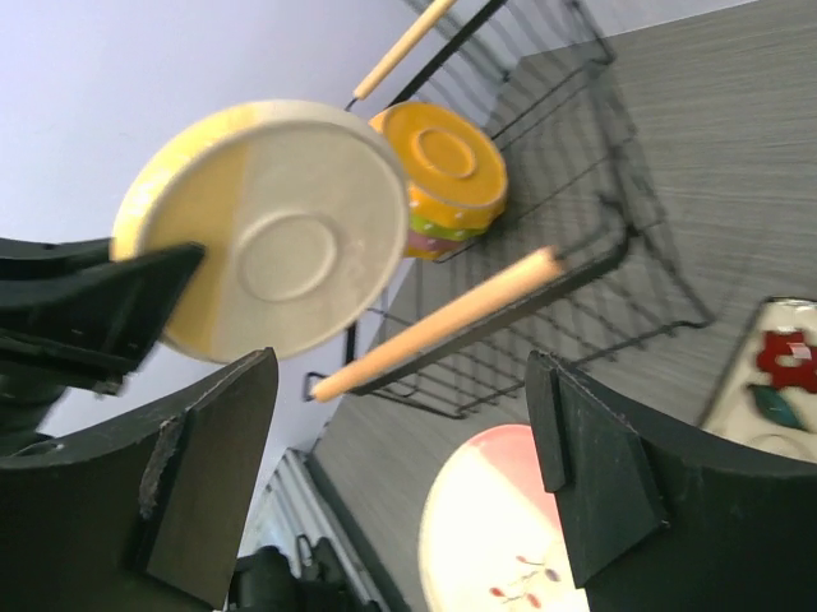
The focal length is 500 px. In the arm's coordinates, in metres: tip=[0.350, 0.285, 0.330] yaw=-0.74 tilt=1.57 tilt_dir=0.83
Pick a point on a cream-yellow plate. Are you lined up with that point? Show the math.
Cream-yellow plate: pixel (290, 191)
Spot straight below the gripper: (774, 549)
Error right in the picture: about -0.096 m
Error up in the picture: about 0.169 m
Picture right, in the arm's axes = (cos(yaw), sin(yaw)) = (cos(-0.74), sin(-0.74)) = (0.738, -0.674)
Picture up, in the arm's axes = (-sin(yaw), cos(yaw)) = (0.674, 0.738)
Move = error right * picture right + error up * picture up = -0.096 * (0.738, -0.674) + 0.169 * (0.674, 0.738) = (0.043, 0.189) m
New position = tip + move = (0.350, 0.285) + (0.043, 0.189) = (0.393, 0.474) m
Distance to move = sqrt(0.043^2 + 0.189^2) = 0.194 m
Lined up (within 0.02 m)? 0.194 >= 0.02, so no
